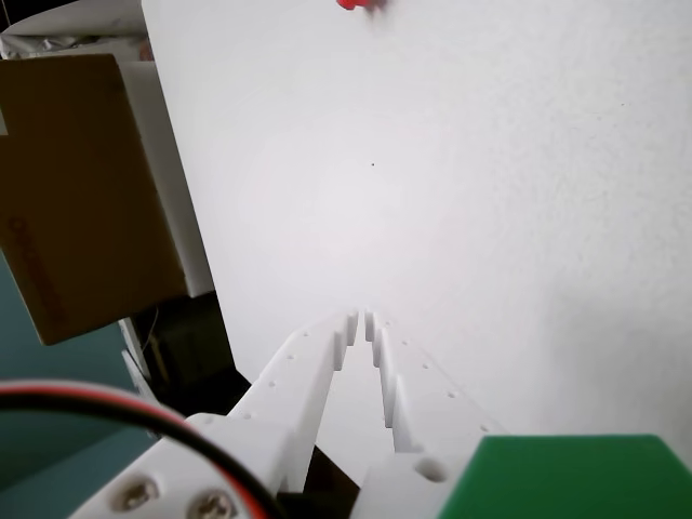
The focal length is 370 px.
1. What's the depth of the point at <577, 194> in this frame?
12.6 centimeters
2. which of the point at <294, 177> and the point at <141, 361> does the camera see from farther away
the point at <141, 361>
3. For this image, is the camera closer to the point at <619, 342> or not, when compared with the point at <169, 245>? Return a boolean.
true
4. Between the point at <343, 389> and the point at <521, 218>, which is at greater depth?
the point at <343, 389>
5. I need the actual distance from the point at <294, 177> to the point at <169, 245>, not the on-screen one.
57.7 centimeters
